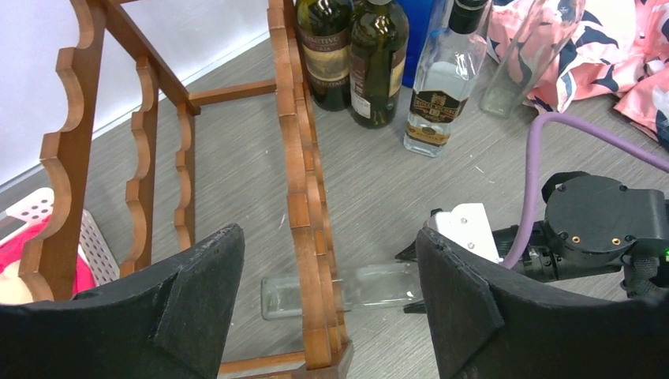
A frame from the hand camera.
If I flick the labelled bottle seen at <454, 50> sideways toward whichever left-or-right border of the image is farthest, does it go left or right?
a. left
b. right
a.

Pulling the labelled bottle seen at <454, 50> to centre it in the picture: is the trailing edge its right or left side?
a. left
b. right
b.

